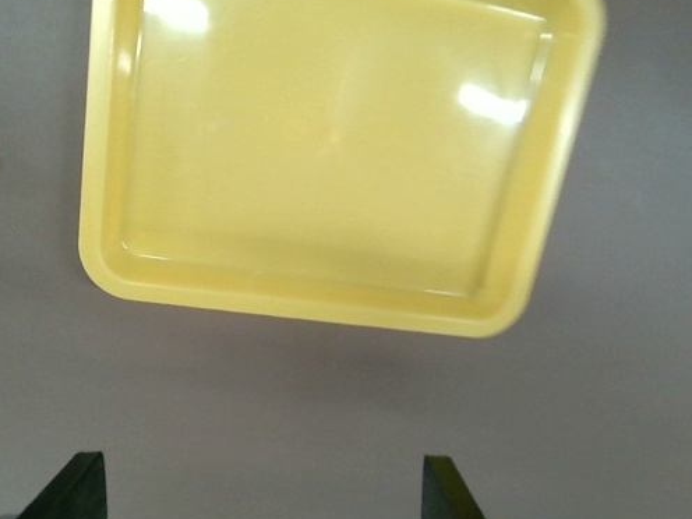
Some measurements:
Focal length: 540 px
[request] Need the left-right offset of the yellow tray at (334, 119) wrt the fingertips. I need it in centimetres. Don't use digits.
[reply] three centimetres to the right
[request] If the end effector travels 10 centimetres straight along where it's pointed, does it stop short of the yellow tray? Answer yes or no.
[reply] yes
